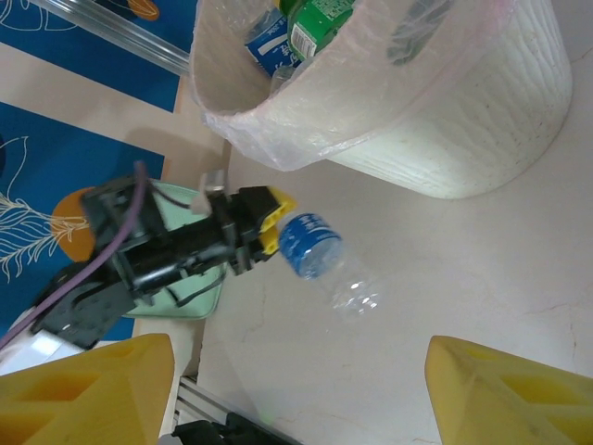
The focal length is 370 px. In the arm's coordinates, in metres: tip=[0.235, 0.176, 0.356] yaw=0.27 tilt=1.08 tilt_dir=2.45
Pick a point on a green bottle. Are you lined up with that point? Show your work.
Green bottle: pixel (316, 20)
Going straight down, the gripper lands at: (587, 353)
Error right in the picture ≈ -0.062 m
Error up in the picture ≈ 0.225 m
Picture right, in the arm's axes = (cos(yaw), sin(yaw)) = (cos(0.27), sin(0.27)) = (0.964, 0.267)
Picture up, in the arm's axes = (-sin(yaw), cos(yaw)) = (-0.267, 0.964)
Move = error right × picture right + error up × picture up = -0.062 × (0.964, 0.267) + 0.225 × (-0.267, 0.964) = (-0.120, 0.200) m
Target = tip + move = (0.235, 0.176) + (-0.120, 0.200) = (0.115, 0.376) m
Length of the move = √((-0.120)² + 0.200²) = 0.233 m
Lined up (within 0.02 m)? 0.233 ≥ 0.02, so no
